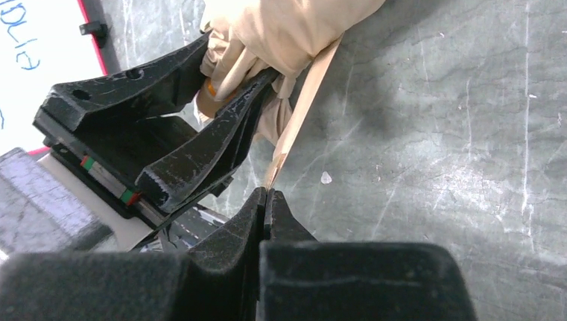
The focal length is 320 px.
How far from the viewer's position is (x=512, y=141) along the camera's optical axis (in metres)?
0.14

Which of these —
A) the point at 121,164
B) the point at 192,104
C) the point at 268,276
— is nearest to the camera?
the point at 268,276

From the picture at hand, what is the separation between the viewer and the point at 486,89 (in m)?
0.14

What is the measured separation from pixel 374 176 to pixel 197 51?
13.1 cm

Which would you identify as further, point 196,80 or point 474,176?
point 196,80

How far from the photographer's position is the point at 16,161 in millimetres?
96

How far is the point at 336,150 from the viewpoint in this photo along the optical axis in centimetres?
21.8

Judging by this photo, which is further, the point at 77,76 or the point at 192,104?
the point at 77,76

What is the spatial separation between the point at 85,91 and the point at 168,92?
0.05m

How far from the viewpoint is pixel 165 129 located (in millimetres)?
203

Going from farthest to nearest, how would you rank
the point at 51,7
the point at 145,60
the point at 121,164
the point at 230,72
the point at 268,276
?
the point at 51,7 → the point at 145,60 → the point at 230,72 → the point at 121,164 → the point at 268,276

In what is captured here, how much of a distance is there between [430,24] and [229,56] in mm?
107

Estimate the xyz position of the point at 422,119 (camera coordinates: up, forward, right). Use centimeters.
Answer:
(2.2, 17.0, 7.3)

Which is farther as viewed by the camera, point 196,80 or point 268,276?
point 196,80

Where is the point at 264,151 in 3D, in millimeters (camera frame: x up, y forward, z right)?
(8, 276, -16)

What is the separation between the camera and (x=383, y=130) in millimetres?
189

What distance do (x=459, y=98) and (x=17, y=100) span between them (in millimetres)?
573

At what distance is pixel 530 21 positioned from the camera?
0.419ft

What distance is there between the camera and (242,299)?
0.189 ft

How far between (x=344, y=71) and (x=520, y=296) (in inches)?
5.88

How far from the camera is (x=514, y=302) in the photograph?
161mm

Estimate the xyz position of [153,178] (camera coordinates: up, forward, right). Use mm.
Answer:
(-8, 144, -58)

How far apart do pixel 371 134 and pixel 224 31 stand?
10.4 centimetres
